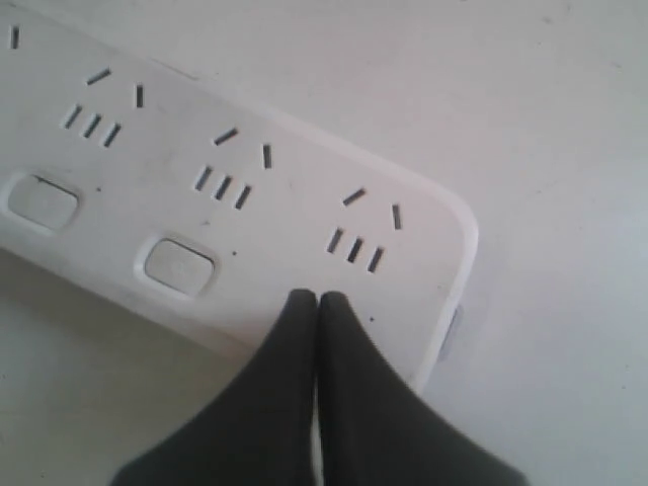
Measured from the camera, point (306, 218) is 14.0 cm away.
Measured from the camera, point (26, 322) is 17.0 cm away.
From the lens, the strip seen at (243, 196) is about 14.1 cm away.
